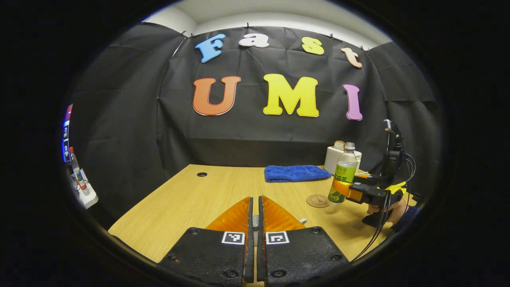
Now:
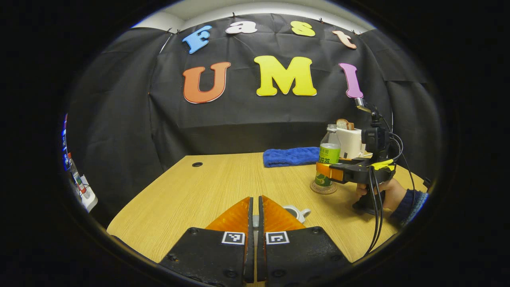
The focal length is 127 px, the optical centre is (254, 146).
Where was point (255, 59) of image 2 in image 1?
[265, 76]
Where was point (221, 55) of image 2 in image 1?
[232, 68]
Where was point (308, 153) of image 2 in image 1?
[306, 171]
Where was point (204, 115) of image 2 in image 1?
[211, 128]
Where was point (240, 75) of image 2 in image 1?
[248, 91]
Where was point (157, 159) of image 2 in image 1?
[161, 165]
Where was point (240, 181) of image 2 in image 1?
[243, 194]
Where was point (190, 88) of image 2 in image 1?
[200, 99]
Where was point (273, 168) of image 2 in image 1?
[274, 183]
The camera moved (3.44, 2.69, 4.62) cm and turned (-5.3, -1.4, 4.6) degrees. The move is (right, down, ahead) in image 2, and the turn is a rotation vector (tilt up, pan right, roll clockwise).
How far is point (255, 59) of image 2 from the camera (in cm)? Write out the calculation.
Match in image 1: (265, 76)
Lens distortion: too large to triangulate
Depth ~ 57.4 cm
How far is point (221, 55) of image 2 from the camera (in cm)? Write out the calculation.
Match in image 1: (232, 68)
Lens distortion: too large to triangulate
Depth ~ 57.5 cm
